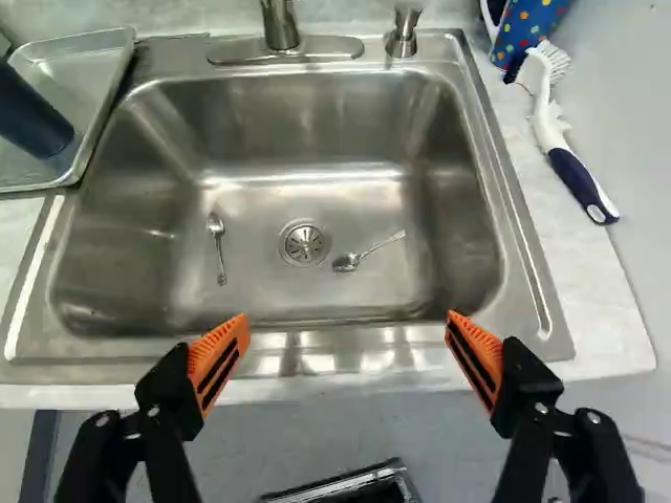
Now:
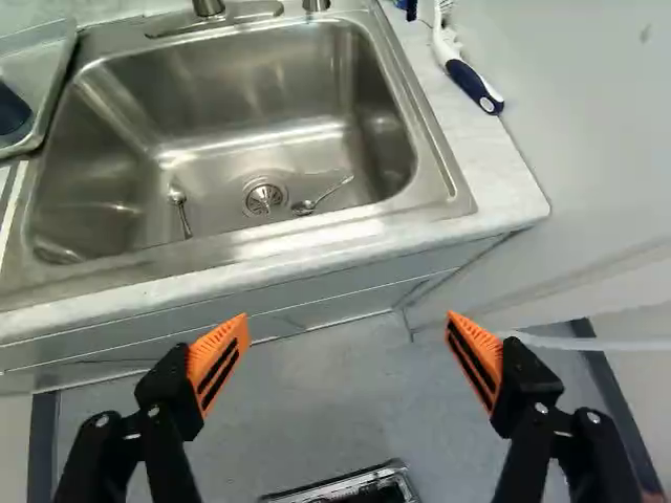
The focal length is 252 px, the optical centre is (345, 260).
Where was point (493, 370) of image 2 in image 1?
on the gripper
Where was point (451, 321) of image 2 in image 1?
on the gripper
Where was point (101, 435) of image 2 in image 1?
on the gripper
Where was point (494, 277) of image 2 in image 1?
hidden
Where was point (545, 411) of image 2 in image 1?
on the gripper
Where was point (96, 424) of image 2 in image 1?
on the gripper
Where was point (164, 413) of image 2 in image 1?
on the gripper
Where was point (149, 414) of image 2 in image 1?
on the gripper
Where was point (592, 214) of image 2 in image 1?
out of view
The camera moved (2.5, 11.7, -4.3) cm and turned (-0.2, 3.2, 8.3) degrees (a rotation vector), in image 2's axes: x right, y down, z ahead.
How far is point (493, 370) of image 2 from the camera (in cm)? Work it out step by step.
Match in image 1: it moves with the camera, so can't triangulate
Depth ≈ 12.3 cm
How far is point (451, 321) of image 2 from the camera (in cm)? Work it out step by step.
Match in image 1: it moves with the camera, so can't triangulate
Depth ≈ 17.3 cm
